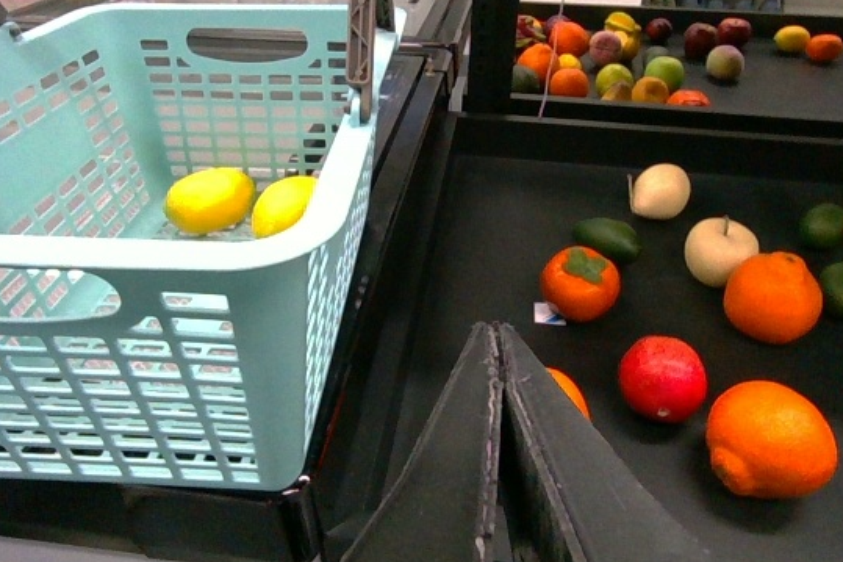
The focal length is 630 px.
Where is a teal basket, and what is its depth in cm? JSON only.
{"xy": [139, 365], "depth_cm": 27.2}
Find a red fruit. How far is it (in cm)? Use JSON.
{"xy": [662, 376], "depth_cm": 55.5}
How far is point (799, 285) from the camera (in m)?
0.648
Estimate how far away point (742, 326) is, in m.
0.680
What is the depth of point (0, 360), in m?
0.269
